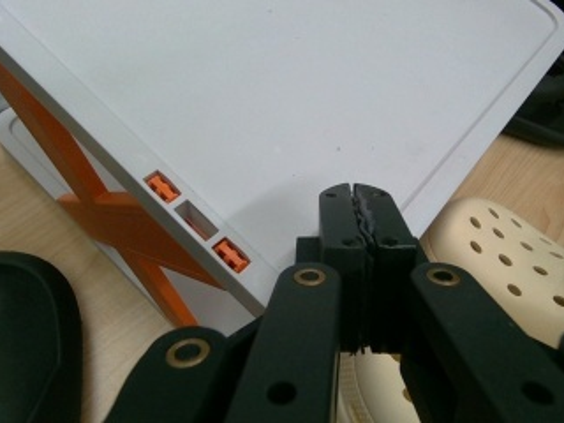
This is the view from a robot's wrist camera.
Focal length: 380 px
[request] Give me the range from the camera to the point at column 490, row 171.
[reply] roughly 0.377 m
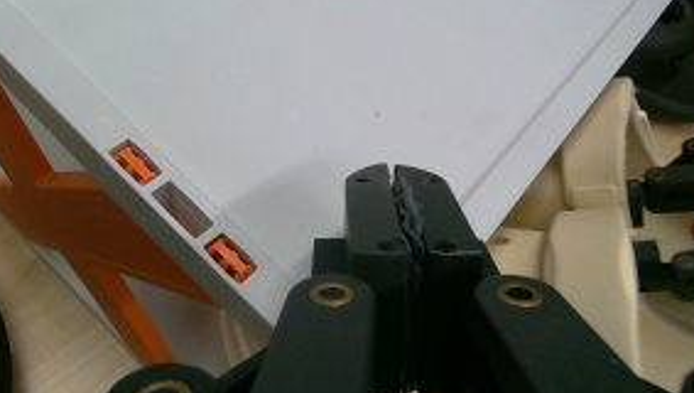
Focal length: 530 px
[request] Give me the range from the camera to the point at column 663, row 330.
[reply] roughly 0.317 m
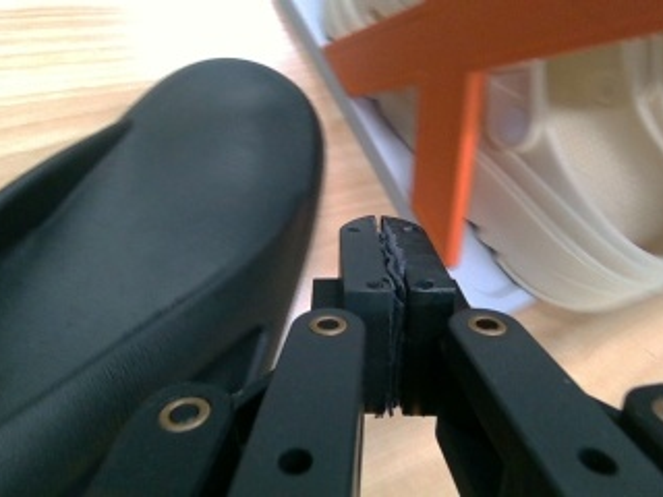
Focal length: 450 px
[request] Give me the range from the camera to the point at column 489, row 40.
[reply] roughly 0.156 m
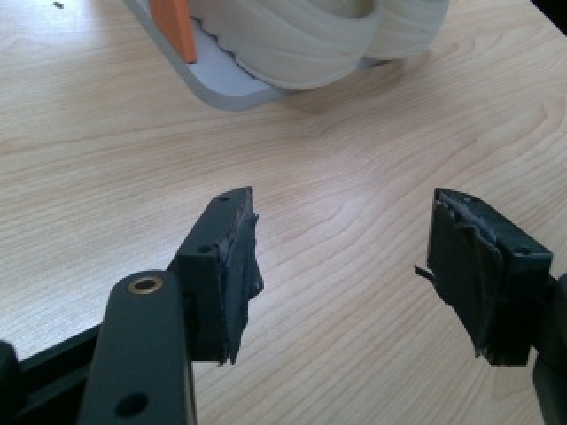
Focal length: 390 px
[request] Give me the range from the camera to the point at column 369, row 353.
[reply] roughly 0.184 m
